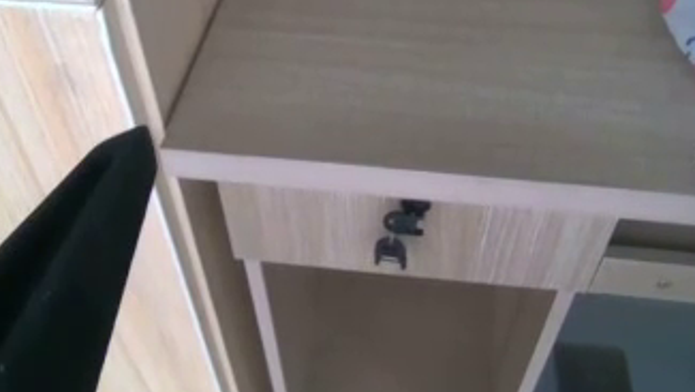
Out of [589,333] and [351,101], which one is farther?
[589,333]

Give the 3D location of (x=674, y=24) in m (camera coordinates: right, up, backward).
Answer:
(0.248, 0.129, -0.520)

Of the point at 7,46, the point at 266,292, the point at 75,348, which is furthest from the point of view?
the point at 266,292

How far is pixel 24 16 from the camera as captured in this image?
15.32 inches

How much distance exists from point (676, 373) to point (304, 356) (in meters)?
0.582

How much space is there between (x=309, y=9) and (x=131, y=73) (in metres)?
0.176

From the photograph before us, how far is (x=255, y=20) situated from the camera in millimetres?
544

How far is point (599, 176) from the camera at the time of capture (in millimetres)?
451

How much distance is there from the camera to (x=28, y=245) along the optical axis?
0.327ft

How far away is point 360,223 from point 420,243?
4.9 centimetres

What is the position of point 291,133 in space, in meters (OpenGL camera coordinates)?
(-0.037, 0.042, -0.472)

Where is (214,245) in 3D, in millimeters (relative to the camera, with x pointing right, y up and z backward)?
(-111, -42, -597)

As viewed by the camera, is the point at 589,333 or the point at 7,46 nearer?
the point at 7,46

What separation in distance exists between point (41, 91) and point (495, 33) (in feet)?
1.075

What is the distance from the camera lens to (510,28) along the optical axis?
0.544 meters

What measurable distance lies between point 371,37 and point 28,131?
251 millimetres

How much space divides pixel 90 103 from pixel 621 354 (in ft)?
2.984

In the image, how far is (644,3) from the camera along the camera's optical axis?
0.569 m

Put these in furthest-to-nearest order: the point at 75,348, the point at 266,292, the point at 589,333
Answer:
1. the point at 589,333
2. the point at 266,292
3. the point at 75,348

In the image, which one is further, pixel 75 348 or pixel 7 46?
pixel 7 46

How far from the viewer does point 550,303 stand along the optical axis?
61.5cm

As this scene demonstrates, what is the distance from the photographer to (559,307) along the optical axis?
0.608 meters

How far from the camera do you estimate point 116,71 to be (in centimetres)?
41.4
